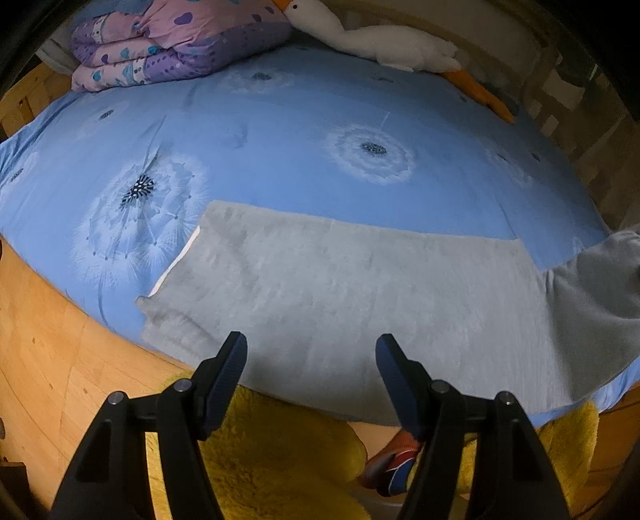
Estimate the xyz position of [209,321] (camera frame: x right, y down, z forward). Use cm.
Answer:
(-7.3, 3.5, 16.4)

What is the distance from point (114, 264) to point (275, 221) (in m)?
0.158

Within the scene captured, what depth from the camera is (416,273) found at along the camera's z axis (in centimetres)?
20.8

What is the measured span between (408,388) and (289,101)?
448mm

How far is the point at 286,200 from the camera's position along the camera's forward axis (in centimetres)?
24.5

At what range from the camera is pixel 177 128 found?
0.293m

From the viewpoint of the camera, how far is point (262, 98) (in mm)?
355

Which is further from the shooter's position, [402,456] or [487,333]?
[402,456]

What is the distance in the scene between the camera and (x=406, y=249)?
0.220 m

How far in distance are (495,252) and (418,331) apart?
0.164 m

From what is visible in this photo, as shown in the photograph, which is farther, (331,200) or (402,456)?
(402,456)

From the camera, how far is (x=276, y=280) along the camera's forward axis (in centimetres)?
18.8

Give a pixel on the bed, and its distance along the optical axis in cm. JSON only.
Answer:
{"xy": [281, 132], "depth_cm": 30.4}

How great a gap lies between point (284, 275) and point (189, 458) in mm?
156

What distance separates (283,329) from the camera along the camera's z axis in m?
0.171

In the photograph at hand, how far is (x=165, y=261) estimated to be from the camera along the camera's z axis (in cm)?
18.6

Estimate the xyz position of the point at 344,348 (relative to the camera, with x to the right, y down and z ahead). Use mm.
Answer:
(24, 54, 170)

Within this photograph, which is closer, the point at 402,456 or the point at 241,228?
the point at 241,228
